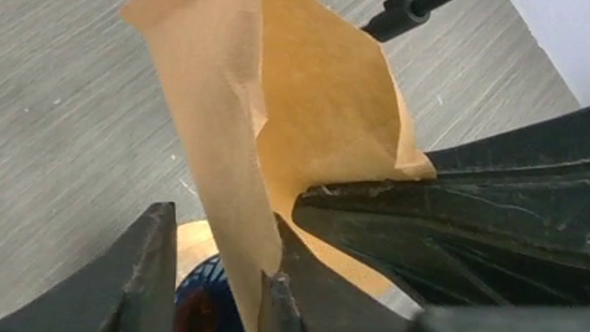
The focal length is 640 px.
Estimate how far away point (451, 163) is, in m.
0.138
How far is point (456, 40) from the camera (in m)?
0.586
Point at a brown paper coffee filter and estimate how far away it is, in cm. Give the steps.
Position in the image: (289, 113)
Edge pixels: (184, 149), (389, 69)
Size in the image = √((389 - 184)² + (149 - 69)²) = 220 px
Physical size ≈ 4.4 cm
Depth = focal length × physical size / size in the image = 640 × 4.4 / 220 = 12.8 cm
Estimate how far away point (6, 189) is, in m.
0.420
